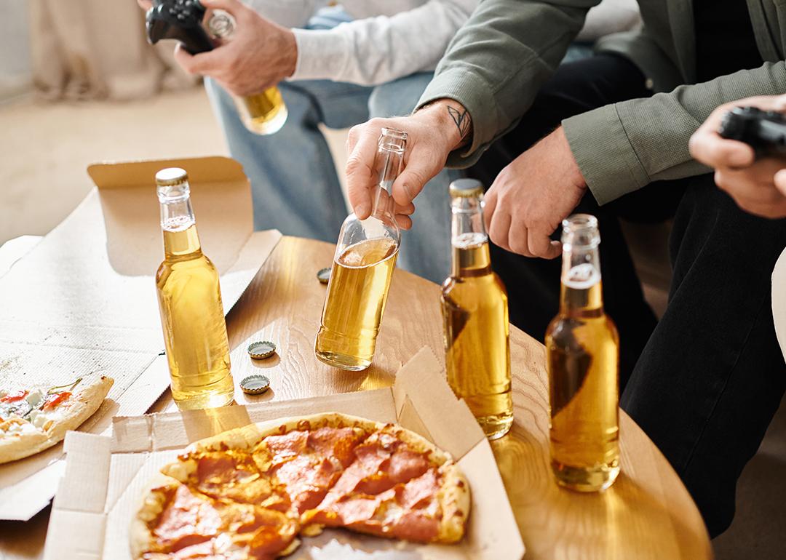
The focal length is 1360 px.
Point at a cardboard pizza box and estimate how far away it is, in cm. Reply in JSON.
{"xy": [166, 434], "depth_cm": 119.9}
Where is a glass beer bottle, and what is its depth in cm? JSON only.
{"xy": [583, 366], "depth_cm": 108.4}
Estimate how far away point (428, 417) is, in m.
1.18
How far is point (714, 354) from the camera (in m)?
1.35
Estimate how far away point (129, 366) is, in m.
1.35
